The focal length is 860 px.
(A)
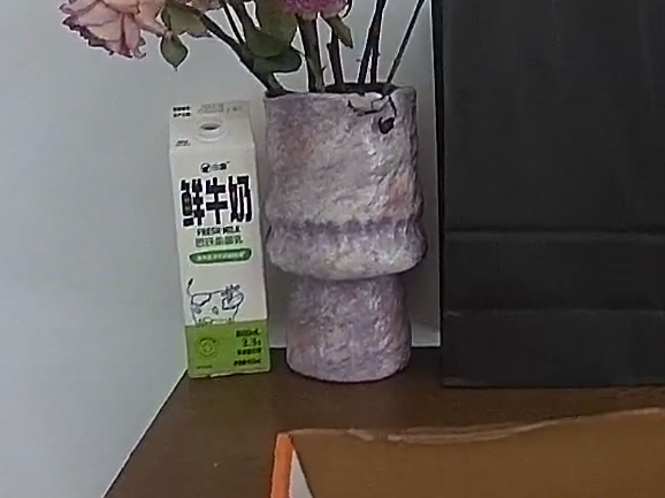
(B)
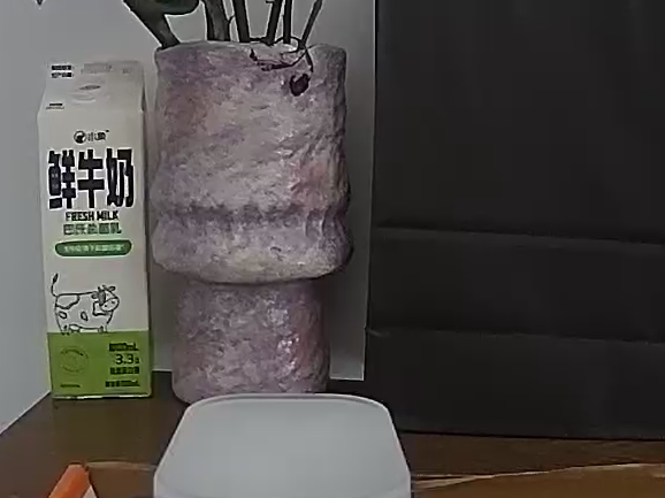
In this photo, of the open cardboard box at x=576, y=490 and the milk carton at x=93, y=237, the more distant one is the milk carton.
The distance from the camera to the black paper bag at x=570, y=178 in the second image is 50.8 centimeters.
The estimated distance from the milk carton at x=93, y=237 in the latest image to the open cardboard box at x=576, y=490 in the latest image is 37.5 centimeters.
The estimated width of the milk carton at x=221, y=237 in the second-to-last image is 7.1 centimeters.
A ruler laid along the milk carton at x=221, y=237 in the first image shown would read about 23.6 centimeters.
